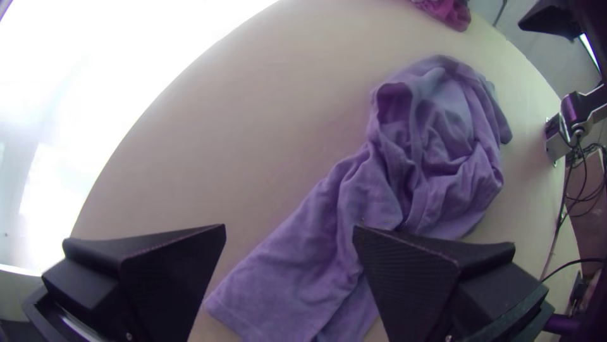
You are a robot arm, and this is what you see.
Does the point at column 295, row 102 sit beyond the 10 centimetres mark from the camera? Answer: yep
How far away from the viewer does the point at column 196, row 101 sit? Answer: ~32.5 centimetres
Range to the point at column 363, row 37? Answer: ~31.1 centimetres
